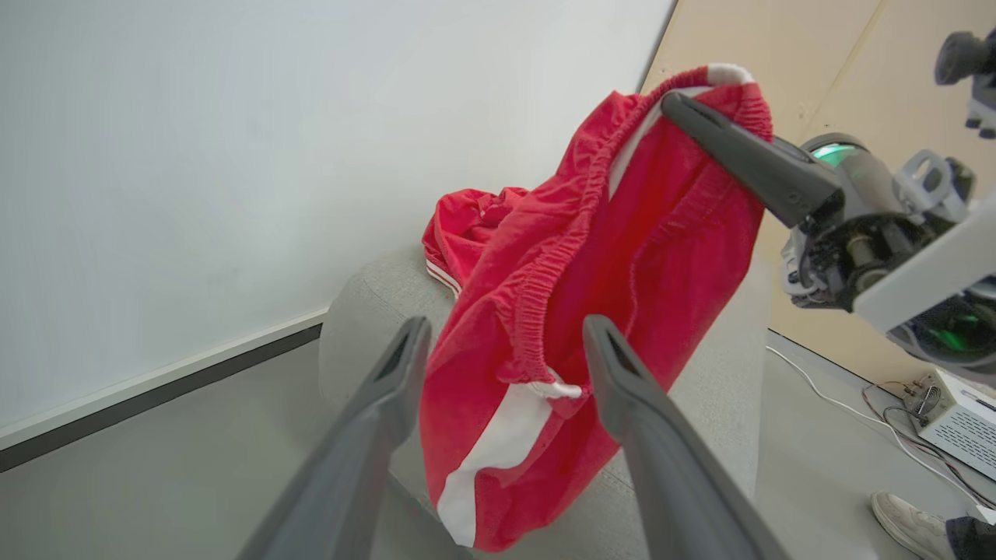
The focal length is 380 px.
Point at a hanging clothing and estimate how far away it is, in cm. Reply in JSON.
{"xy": [591, 257], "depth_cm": 22.0}
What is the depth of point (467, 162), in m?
0.938
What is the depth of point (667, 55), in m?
1.414
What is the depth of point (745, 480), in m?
0.387
